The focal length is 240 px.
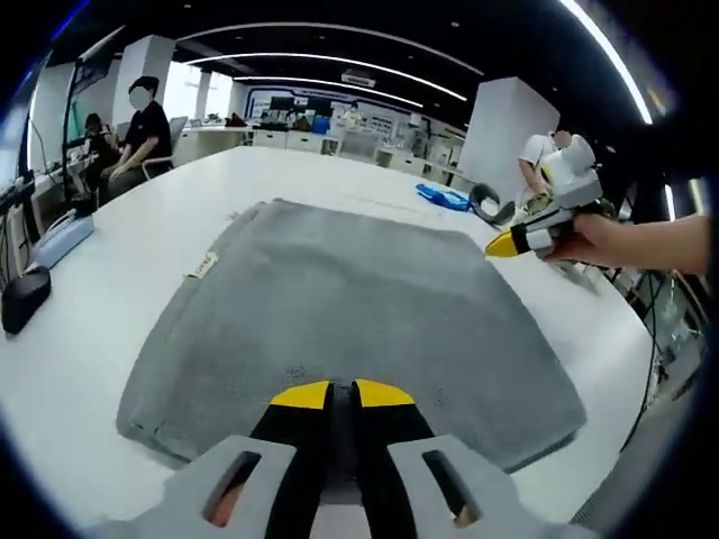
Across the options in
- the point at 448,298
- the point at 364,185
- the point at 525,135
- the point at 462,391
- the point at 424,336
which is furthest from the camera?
the point at 525,135

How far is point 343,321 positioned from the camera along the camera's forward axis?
0.595 feet

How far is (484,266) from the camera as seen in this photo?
33.8cm

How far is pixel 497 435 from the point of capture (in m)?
0.114

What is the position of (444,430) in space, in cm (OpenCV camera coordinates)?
(5.8, 9.8, 11.7)

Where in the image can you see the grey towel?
[338,303]

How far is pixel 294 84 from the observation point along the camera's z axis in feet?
15.522

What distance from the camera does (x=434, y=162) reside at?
3.124 meters

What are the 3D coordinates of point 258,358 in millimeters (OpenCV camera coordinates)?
(-58, 54, 135)

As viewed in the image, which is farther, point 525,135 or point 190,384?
point 525,135

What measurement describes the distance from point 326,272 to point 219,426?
16.8 centimetres

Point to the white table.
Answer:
(102, 337)

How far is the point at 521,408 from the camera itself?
0.437 feet

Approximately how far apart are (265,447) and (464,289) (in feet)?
0.884

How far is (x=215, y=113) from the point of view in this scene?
166.51 inches

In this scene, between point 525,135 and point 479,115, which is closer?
point 525,135

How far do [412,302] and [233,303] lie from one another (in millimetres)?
160

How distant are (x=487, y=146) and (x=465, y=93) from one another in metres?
2.327

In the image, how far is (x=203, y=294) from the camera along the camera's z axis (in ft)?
0.545
